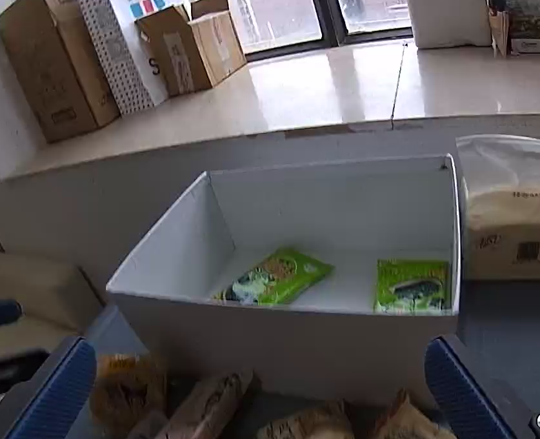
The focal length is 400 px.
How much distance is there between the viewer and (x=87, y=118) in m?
0.863

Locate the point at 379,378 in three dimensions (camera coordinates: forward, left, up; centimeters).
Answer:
(26.8, -8.1, -11.6)

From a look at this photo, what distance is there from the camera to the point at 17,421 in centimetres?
6.3

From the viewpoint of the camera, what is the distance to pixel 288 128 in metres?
0.511

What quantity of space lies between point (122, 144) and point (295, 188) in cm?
39.3

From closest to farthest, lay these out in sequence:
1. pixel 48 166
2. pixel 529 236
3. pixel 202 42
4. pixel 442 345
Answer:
pixel 442 345 < pixel 529 236 < pixel 48 166 < pixel 202 42

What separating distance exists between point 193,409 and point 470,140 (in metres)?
0.358

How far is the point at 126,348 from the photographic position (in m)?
0.430

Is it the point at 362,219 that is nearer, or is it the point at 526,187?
the point at 526,187

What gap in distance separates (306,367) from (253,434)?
82 millimetres

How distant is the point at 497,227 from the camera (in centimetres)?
32.6

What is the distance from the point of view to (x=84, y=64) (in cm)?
80.5

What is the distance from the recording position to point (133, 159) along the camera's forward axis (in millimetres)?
628

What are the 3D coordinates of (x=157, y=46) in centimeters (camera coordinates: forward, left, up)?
(83.6, 25.9, 40.4)

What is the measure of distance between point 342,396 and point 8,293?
43.72 inches

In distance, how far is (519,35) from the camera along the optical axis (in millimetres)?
549

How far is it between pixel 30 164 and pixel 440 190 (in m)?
0.898

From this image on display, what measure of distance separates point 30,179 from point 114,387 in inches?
25.88

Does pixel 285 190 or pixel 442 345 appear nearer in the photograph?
pixel 442 345

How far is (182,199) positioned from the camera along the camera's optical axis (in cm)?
43.8

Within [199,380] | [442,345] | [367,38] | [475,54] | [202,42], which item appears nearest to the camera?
[442,345]

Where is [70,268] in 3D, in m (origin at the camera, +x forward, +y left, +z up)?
(0.892, 0.492, -0.121)

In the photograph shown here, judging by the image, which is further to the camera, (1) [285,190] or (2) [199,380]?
(1) [285,190]
